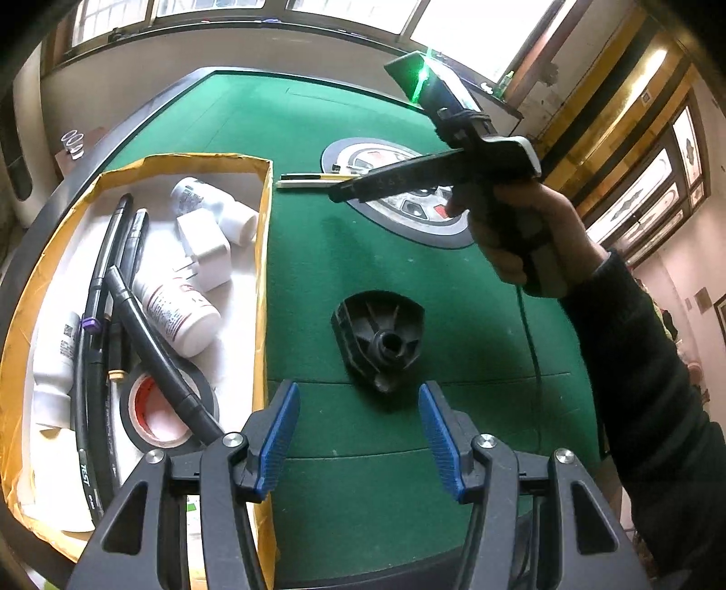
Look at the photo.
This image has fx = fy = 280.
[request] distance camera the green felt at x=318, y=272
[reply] 8.6 inches
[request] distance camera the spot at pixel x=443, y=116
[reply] 5.5 inches
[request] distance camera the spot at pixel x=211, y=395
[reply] 5.1 inches
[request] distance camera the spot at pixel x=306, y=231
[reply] 9.3 inches
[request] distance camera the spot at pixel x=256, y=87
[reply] 15.1 inches
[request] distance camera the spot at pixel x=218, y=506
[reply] 1.8 inches
